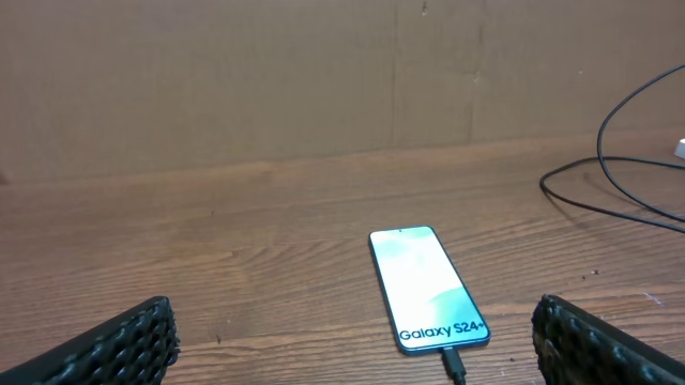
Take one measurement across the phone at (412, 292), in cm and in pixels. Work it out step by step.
True size ≈ 7.5 cm
Endpoints: (385, 300), (461, 279)
Size in the image = √((461 - 385)² + (300 - 279)²) = 79 px
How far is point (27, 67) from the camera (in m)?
0.52
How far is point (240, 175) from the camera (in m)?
0.57
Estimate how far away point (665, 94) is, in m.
0.65
